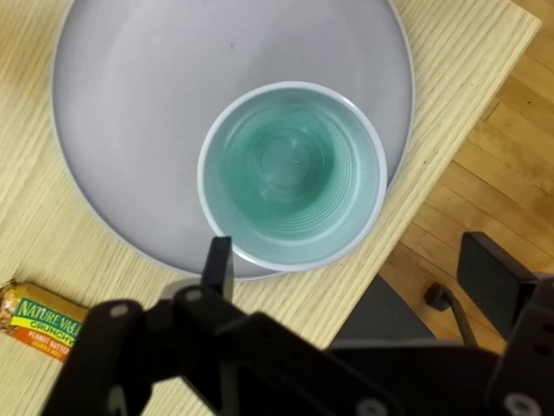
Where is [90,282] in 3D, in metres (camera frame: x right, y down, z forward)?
(-0.155, 0.062, 0.347)

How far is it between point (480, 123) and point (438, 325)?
541 millimetres

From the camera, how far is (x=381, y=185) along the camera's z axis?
0.711 ft

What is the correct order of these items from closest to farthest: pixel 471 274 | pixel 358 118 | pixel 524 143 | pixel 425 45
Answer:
pixel 471 274
pixel 358 118
pixel 425 45
pixel 524 143

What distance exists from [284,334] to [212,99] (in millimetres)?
260

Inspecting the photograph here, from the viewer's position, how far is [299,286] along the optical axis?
34.6cm

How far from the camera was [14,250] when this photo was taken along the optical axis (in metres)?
0.34

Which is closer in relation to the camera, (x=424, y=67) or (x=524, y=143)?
(x=424, y=67)

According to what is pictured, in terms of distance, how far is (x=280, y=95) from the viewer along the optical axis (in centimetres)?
22.2

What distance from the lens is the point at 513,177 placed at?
1.10m

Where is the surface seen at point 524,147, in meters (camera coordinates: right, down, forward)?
(0.626, -0.153, 1.089)

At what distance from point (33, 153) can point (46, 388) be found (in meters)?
0.20

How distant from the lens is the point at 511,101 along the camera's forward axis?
106.9 cm

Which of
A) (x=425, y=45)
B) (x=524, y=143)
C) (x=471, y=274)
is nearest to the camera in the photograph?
(x=471, y=274)

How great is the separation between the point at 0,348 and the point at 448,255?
104.6 centimetres

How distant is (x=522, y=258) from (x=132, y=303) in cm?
124.3

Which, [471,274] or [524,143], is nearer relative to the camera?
[471,274]

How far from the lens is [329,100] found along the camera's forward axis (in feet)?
0.72

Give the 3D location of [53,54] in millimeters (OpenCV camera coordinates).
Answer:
(-165, -113, 309)

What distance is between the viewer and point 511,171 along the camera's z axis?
3.614 feet

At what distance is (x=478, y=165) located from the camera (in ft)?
3.61

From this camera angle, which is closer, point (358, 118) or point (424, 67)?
point (358, 118)

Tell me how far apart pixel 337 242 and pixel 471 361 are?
0.15m
